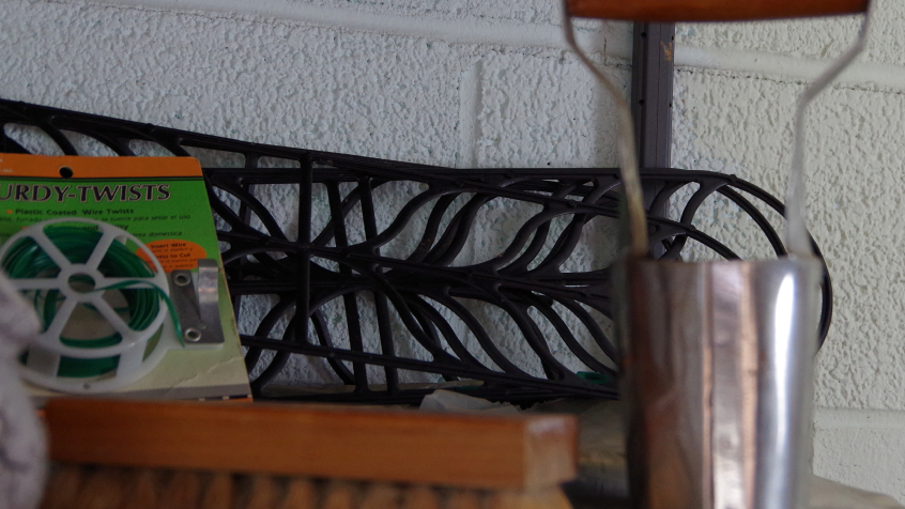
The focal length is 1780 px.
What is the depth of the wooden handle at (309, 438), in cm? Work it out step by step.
Edge pixels: (47, 432), (575, 455)
Real size ≈ 19.8 cm
Size in the image = √((575 − 47)² + (455 − 432)²) = 529 px
Distance = focal length × real size ÷ size in the image = 1780 × 19.8 ÷ 529 = 66.6 cm
